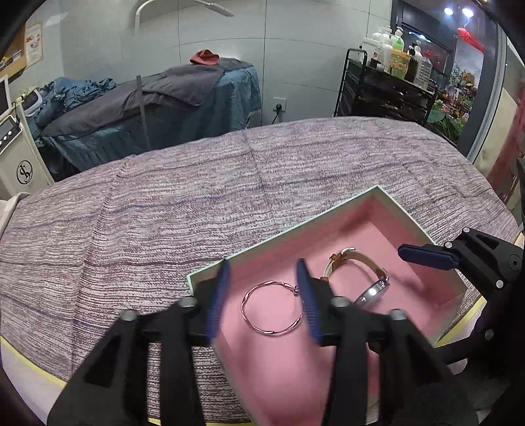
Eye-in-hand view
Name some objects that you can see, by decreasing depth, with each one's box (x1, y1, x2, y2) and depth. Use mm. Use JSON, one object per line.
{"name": "massage bed", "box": [37, 63, 262, 176], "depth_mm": 673}
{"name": "black drawer cart", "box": [334, 48, 436, 126], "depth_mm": 616}
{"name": "red cloth", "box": [190, 49, 220, 65], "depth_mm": 601}
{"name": "gray blanket", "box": [41, 58, 252, 137], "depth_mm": 569}
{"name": "silver bracelet", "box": [320, 247, 389, 307], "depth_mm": 126}
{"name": "pink box", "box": [214, 186, 466, 426], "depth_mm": 119}

